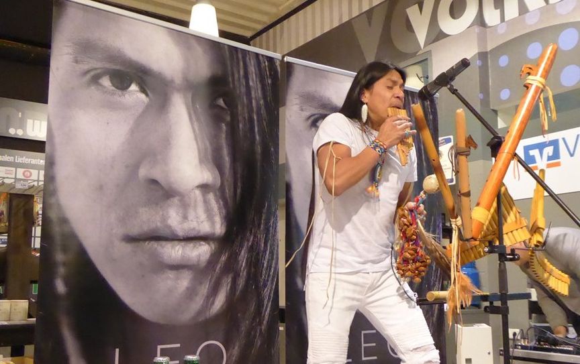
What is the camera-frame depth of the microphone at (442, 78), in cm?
207.4
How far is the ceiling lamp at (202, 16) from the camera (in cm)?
351.0
